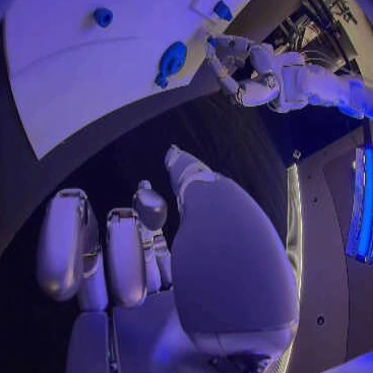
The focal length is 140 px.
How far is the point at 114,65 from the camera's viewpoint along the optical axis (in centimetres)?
13.7

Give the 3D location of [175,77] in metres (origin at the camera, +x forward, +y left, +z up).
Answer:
(0.288, 0.024, 0.206)

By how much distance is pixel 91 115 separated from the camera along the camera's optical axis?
167 mm

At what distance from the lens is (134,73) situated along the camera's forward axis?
0.180 m

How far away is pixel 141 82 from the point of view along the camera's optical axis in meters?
0.211

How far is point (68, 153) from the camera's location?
173 mm

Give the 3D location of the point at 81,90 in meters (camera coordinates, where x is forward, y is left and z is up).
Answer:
(0.121, 0.122, 0.097)

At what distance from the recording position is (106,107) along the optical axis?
0.184 m

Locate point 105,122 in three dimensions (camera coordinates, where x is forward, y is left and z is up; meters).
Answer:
(0.217, 0.147, 0.099)

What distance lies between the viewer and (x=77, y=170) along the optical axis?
225mm

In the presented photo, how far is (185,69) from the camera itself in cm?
28.9

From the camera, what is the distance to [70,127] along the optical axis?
0.467 ft
